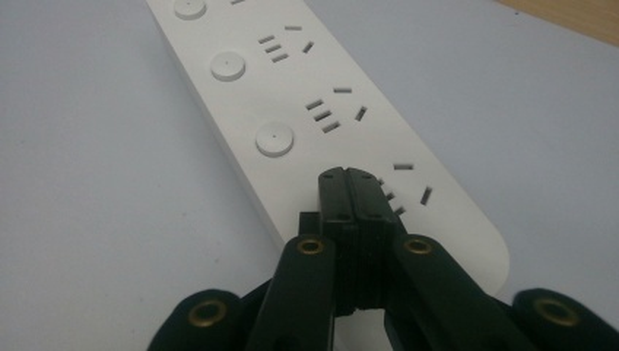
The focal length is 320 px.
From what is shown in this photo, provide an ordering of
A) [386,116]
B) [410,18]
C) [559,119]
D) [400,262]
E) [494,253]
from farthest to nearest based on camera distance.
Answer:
1. [410,18]
2. [559,119]
3. [386,116]
4. [494,253]
5. [400,262]

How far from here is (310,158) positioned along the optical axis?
0.405ft

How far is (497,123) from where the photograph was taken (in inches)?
6.83

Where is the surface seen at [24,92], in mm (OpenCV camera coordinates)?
(-151, -43, 167)

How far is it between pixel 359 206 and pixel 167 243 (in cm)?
9.7

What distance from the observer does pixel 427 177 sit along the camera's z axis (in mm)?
123

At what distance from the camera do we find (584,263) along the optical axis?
142 millimetres

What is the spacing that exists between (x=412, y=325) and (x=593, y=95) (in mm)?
203

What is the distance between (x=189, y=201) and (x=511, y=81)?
19.3 cm

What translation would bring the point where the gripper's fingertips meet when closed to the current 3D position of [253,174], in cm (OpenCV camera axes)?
(-3.0, -0.7, 0.7)

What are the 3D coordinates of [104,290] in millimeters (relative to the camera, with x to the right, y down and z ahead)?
(-83, 46, 127)

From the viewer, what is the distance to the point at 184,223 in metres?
0.141

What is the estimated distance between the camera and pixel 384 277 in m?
0.075

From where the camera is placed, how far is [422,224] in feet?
0.379

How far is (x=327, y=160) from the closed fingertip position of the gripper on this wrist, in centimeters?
1.7

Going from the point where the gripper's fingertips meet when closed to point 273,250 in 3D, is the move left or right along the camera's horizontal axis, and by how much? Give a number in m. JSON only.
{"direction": "left", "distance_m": 0.024}

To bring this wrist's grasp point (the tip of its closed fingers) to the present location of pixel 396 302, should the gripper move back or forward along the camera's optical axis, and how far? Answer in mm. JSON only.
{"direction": "back", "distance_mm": 43}

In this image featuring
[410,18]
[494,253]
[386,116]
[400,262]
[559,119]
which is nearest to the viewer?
[400,262]

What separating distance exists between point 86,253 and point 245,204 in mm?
69

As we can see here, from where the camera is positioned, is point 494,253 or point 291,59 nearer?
point 494,253

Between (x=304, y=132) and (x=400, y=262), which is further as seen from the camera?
(x=304, y=132)

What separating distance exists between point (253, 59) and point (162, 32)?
0.157 ft

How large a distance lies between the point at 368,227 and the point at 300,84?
0.084 meters

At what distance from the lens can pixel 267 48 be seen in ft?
0.476

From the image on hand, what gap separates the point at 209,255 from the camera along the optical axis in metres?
0.136

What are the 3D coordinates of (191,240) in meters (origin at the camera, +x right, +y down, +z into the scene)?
(-0.051, 0.028, 0.138)

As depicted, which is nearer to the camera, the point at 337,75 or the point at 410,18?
the point at 337,75
